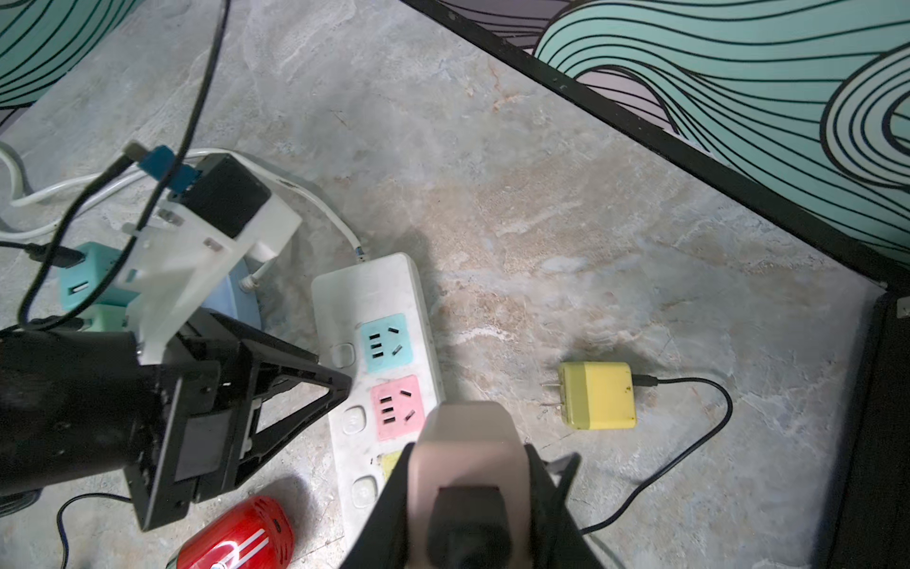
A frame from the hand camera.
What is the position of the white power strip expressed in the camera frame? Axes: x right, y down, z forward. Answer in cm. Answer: (-6.9, 1.2, 23.5)
